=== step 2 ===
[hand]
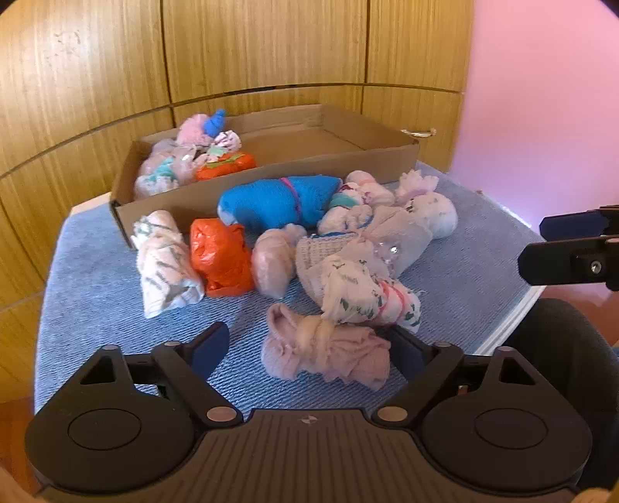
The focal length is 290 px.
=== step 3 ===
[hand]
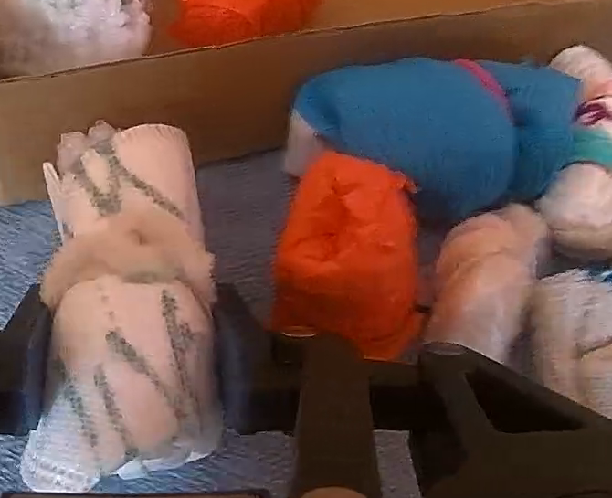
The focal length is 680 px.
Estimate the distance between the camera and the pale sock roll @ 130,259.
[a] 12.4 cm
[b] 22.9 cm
a
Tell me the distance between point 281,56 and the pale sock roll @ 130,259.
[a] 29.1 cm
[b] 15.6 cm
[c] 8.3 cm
c
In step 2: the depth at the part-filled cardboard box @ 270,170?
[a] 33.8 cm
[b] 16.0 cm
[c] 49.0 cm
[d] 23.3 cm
d
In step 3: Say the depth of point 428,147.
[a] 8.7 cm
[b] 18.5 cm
b
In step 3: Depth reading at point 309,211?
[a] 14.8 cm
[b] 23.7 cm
a
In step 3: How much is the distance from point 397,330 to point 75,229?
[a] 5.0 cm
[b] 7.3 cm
b
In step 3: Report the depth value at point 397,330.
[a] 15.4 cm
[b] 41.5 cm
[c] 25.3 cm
a
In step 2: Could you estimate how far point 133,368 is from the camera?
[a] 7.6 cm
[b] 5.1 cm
a
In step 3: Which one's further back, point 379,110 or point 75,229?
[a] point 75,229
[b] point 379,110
b
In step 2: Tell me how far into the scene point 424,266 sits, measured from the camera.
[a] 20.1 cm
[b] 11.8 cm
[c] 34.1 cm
a
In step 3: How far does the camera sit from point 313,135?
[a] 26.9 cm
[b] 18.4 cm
b
